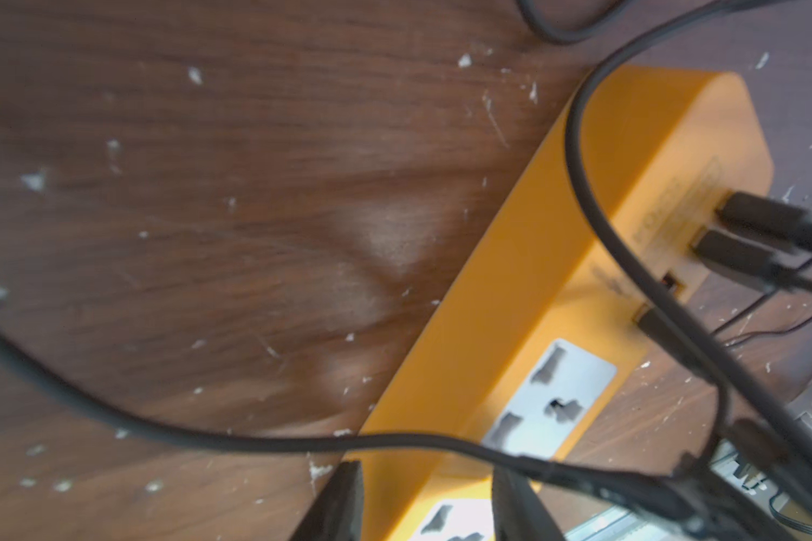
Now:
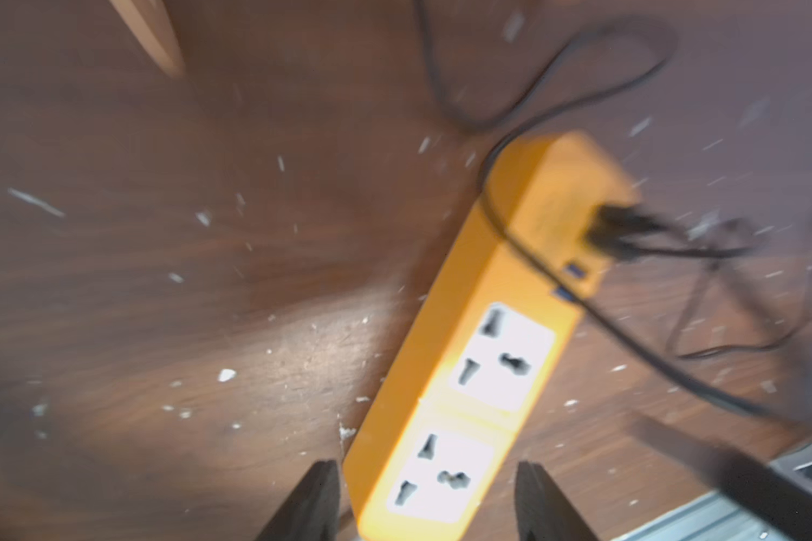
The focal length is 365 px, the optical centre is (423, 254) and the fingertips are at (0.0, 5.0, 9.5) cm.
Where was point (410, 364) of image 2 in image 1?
[417, 402]
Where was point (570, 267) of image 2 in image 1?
[662, 286]
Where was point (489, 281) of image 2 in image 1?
[557, 311]
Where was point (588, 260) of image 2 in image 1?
[684, 272]
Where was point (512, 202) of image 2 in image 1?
[618, 187]
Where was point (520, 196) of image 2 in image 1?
[635, 178]
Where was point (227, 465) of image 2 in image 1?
[146, 532]
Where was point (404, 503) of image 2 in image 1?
out of view
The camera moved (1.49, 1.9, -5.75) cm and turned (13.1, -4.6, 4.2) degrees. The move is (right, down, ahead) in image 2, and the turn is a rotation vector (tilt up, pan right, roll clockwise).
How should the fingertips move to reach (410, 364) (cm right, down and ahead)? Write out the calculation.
Same point in image 1: (417, 402)
Lens distortion: small
Corrected for the turn = (417, 402) rotated by (-13.1, 4.6, -4.2) degrees = (463, 511)
Disparity in y = 511 - 364 = 147 px
Pixels from centre = 511 - 254 = 257 px
Depth = (focal length × move down - pixels from centre × move ahead) / disparity = (365 × 1.9 - 257 × (-5.75)) / 147 = (693.5 - (-1477.75)) / 147 = 2171.25 / 147 = 14.8 cm
Right of the camera ≈ -0.5 cm
Down from the camera ≈ 4.2 cm
From the fingertips = (right, down, depth) - fingertips = (-0.5, 4.2, 14.8) - (0.0, 5.0, 9.5) = (-0.5, -0.8, 5.3) cm
Between the fingers? no
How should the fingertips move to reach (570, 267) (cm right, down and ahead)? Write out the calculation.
Same point in image 1: (662, 286)
Lens distortion: small
Corrected for the turn = (662, 286) rotated by (-13.1, 4.6, -4.2) degrees = (723, 357)
Disparity in x = 723 - 570 = 153 px
Pixels from centre = 723 - 423 = 300 px
Depth = (focal length × move right - pixels from centre × move ahead) / disparity = (365 × 1.49 - 300 × (-5.75)) / 153 = (543.85 - (-1725)) / 153 = 2268.85 / 153 = 14.8 cm
Right of the camera = (x - centre x) × depth / focal length = (570 - 423) × 14.8 / 365 = 6.0 cm
Down from the camera = (y - centre y) × depth / focal length = (267 - 254) × 14.8 / 365 = 0.5 cm
From the fingertips = (right, down, depth) - fingertips = (6.0, 0.5, 14.8) - (0.0, 5.0, 9.5) = (6.0, -4.5, 5.3) cm
Between the fingers? no
